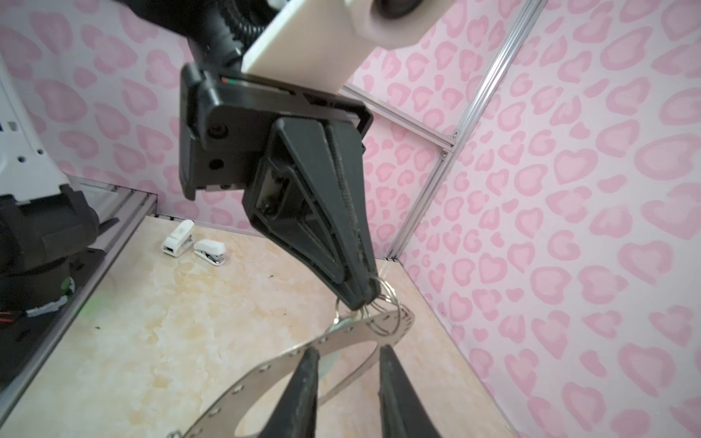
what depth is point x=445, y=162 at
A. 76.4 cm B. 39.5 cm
A. 76.4 cm

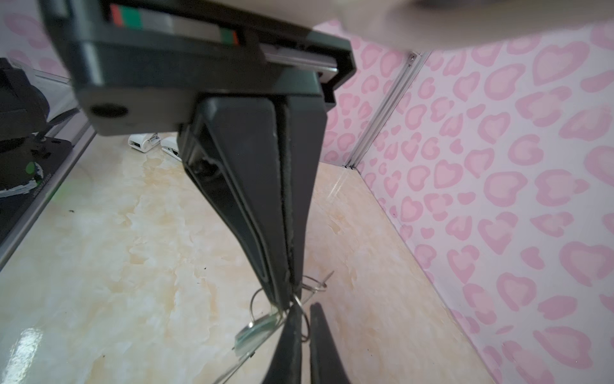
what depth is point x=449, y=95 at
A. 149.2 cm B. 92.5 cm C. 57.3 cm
C. 57.3 cm

